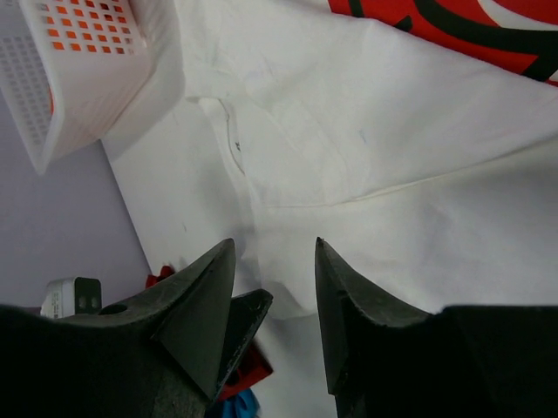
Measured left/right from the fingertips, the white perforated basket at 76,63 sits 174 millimetres to the left.
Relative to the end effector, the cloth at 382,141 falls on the right.
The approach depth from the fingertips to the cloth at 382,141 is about 67 millimetres.
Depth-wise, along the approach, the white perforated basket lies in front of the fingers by 194 millimetres.
